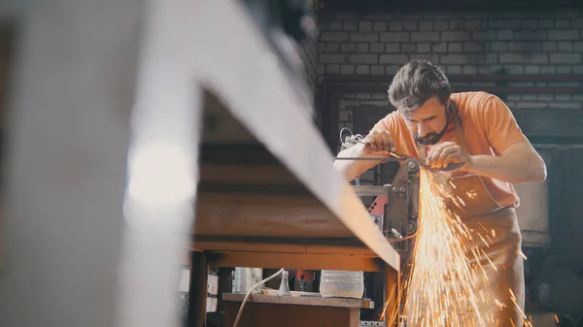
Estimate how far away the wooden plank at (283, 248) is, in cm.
133.7
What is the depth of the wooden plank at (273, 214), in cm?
78.6
